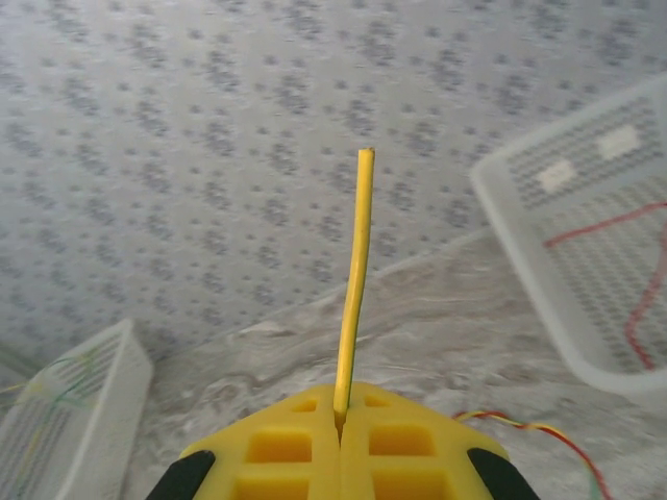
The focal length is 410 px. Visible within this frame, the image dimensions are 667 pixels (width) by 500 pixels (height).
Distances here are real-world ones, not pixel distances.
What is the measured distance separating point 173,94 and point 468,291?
44.4cm

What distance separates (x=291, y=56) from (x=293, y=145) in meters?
0.109

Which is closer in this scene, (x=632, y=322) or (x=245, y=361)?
(x=632, y=322)

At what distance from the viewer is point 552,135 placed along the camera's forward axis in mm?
501

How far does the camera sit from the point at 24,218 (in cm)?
61.8

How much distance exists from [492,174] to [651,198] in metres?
0.179

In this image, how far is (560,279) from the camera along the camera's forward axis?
454 millimetres

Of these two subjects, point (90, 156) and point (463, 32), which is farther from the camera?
point (90, 156)

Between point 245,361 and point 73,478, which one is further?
point 245,361

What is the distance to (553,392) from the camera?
38.2 centimetres

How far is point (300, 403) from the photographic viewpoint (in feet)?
0.265

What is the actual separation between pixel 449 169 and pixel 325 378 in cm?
32.6

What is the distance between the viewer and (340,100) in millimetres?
497

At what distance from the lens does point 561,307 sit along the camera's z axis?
36.0 cm

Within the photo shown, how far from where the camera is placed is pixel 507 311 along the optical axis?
1.541 ft

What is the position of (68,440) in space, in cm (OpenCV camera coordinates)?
(-49.7, 35.4, 75.1)

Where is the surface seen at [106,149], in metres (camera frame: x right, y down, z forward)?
(-0.308, -0.136, 0.544)
